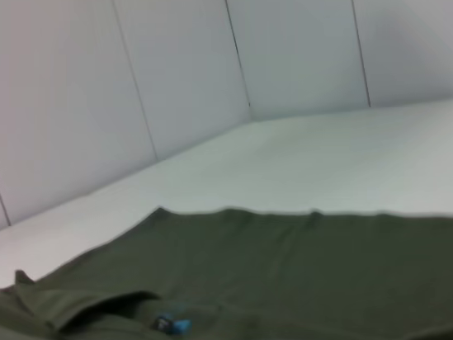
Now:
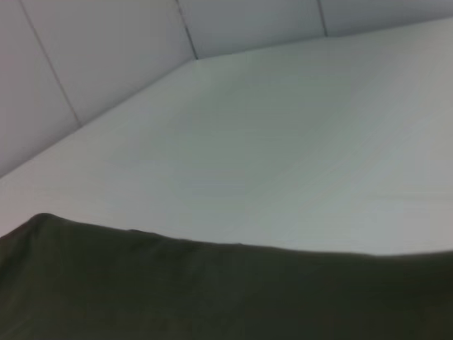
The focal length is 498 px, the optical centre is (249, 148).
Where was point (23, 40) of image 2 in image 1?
[127, 86]
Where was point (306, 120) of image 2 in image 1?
[358, 154]
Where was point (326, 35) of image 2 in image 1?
[369, 105]
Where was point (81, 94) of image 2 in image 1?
[161, 135]
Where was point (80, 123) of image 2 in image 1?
[157, 159]
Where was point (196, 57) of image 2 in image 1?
[253, 119]
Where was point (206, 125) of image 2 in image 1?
[271, 158]
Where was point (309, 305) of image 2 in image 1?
[373, 237]
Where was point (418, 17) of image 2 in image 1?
[448, 94]
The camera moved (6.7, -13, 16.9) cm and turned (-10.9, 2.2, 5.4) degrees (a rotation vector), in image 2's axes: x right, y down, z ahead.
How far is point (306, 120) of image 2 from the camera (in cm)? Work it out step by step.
Same point in image 1: (358, 154)
Lens distortion: small
Corrected for the turn = (358, 154) rotated by (10.9, -2.2, -5.4) degrees = (335, 49)
Disparity in y = 49 - 120 = -71 px
Pixels from centre = 49 - 148 = -99 px
Depth = (focal length × move down - pixels from centre × move ahead) / disparity = (498 × (-13) - (-99) × 16.9) / (-71) = (-6474 - (-1673.1)) / (-71) = -4800.9 / (-71) = 67.6 cm
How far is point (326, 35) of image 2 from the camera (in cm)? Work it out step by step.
Same point in image 1: (369, 105)
Lens distortion: small
Corrected for the turn = (369, 105) rotated by (10.9, -2.2, -5.4) degrees = (344, -3)
Disparity in y = -3 - 35 = -38 px
Pixels from centre = -3 - 148 = -151 px
Depth = (focal length × move down - pixels from centre × move ahead) / disparity = (498 × (-13) - (-151) × 16.9) / (-38) = (-6474 - (-2551.9)) / (-38) = -3922.1 / (-38) = 103.2 cm
